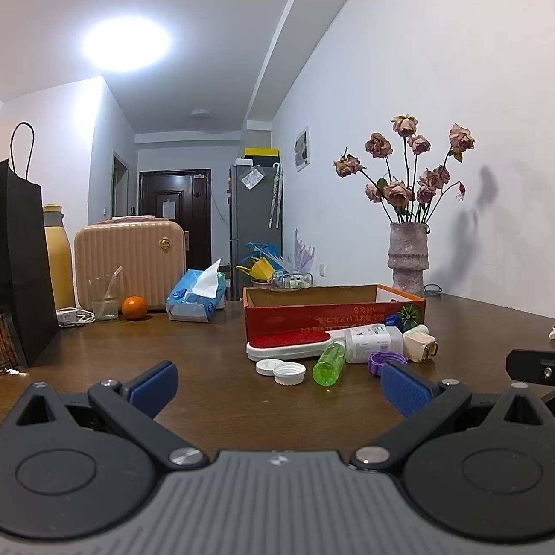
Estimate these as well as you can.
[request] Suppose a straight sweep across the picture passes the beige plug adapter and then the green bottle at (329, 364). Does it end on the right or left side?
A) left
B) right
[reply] A
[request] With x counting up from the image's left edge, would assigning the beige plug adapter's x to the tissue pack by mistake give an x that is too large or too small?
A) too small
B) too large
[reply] B
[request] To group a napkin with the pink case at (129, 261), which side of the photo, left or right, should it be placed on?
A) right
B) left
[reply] B
